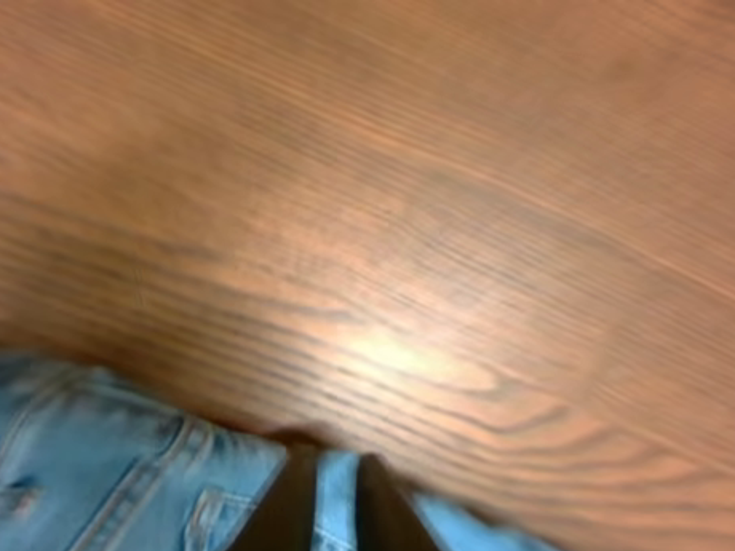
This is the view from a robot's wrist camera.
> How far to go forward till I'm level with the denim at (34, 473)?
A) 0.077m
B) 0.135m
A
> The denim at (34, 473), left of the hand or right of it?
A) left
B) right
A
